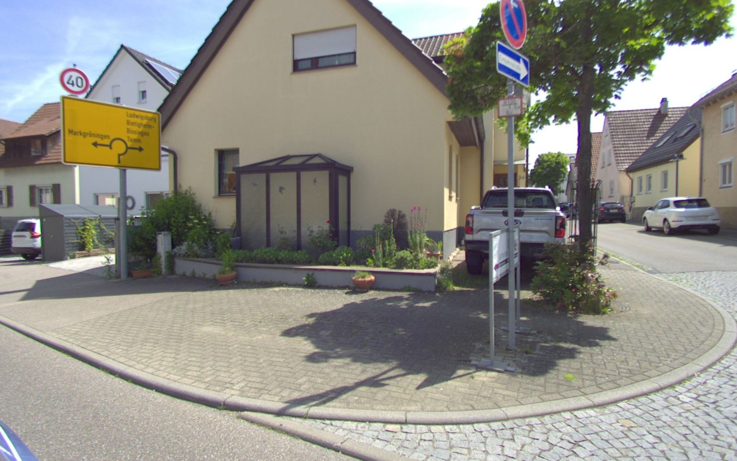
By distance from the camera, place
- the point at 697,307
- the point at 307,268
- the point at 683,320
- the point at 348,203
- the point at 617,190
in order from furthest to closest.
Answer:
1. the point at 617,190
2. the point at 348,203
3. the point at 307,268
4. the point at 697,307
5. the point at 683,320

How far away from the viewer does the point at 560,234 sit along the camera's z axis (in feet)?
25.4

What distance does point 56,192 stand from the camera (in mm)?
25295

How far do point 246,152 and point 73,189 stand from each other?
19.9m

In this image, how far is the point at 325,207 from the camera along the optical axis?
10776 mm

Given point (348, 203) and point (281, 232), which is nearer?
point (281, 232)

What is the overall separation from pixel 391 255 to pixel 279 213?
3.97 m

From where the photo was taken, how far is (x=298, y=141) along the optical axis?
35.8 ft

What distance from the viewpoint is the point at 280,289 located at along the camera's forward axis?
8.19 meters

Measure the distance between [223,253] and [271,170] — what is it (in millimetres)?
2179

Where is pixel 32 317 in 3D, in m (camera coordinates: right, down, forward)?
(-5.59, 1.40, 6.86)

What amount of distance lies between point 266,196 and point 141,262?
3.99 meters

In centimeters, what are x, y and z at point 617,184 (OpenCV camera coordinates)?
(2076, -377, 3693)

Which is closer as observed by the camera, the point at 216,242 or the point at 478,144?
the point at 216,242

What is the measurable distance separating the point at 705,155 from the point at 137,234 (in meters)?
28.2

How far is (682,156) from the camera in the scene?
2270 centimetres

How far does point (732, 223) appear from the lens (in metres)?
20.8

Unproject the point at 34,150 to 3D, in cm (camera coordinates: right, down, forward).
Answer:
(-2134, -495, 2630)

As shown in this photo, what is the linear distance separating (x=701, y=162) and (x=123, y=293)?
89.9 feet

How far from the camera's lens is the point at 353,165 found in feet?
34.5

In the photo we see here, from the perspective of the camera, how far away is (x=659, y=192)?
2888cm

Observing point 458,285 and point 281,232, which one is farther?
point 281,232

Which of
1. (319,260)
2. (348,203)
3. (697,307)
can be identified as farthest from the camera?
(348,203)
